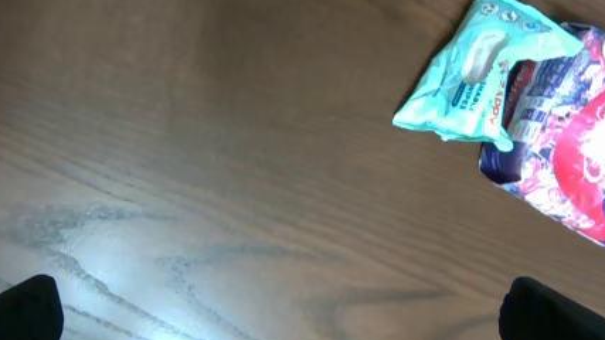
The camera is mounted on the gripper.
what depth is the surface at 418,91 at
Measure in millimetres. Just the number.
339

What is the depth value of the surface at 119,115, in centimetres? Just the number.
30.1

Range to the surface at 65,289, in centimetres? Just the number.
30.3

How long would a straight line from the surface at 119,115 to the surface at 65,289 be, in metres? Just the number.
0.121

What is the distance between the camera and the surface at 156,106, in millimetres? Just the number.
306

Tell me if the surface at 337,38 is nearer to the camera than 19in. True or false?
True.

